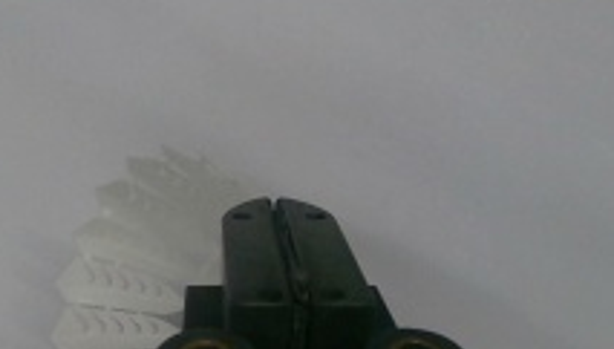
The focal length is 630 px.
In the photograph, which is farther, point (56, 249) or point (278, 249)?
point (56, 249)

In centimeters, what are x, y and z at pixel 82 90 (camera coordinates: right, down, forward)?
(-7.0, -2.6, 18.9)

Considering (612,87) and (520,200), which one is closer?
(520,200)

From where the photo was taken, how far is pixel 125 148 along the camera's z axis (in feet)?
0.610

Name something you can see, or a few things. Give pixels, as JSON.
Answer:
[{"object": "shuttlecock", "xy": [122, 281]}]

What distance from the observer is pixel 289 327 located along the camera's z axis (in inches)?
3.16

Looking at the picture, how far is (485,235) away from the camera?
0.203m

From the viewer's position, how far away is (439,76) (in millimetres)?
219

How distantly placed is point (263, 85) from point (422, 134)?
53 mm

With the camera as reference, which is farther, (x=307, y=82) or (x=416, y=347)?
(x=307, y=82)

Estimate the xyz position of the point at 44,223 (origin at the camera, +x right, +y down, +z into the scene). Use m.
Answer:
(-0.076, 0.014, 0.173)

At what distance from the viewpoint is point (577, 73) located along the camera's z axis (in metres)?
0.231

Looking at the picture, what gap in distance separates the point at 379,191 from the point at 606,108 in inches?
3.47

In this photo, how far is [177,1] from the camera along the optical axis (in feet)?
0.677

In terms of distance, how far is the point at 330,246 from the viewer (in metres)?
0.100

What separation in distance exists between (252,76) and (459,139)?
0.070m

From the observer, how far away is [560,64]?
23.1 cm
